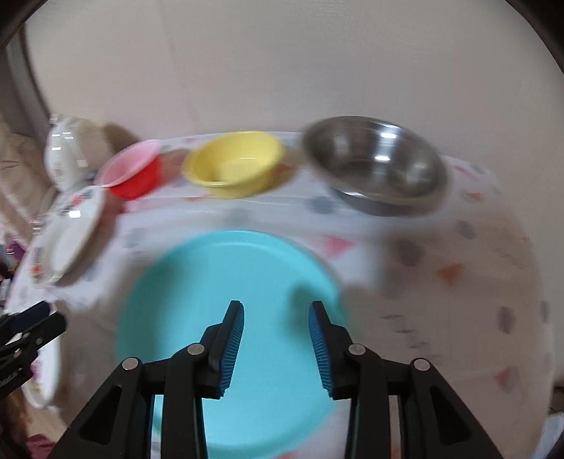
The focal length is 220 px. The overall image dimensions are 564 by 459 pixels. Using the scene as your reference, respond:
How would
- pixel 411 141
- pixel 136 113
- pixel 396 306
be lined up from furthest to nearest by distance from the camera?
pixel 136 113
pixel 411 141
pixel 396 306

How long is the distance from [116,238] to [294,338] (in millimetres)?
256

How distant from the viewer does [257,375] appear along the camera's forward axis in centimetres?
13.8

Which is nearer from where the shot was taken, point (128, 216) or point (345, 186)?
point (345, 186)

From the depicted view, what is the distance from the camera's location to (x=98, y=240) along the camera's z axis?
242 millimetres

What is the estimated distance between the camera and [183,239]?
0.743 ft

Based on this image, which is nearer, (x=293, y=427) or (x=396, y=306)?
(x=293, y=427)

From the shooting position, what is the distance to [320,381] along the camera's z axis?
0.132 metres

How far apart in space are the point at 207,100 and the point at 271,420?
447 mm

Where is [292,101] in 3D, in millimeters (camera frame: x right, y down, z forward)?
(18, -215, 330)

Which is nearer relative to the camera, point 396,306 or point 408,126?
point 396,306

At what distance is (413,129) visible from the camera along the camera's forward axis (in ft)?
1.051

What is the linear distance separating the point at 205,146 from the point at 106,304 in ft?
0.765

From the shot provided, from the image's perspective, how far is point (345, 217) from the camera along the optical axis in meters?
0.225

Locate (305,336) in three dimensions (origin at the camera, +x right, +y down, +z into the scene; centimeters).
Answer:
(1.8, 8.0, 15.5)

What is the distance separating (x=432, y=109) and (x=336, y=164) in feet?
0.745

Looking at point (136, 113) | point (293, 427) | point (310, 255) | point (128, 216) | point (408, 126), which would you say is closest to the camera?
point (293, 427)

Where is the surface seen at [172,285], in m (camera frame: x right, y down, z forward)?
(-0.104, 0.051, 0.189)

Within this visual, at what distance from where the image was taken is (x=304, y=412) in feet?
0.387

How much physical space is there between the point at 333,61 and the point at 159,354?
42.3cm

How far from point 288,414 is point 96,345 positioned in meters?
0.203

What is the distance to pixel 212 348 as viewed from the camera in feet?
0.239

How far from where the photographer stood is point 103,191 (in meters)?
0.267
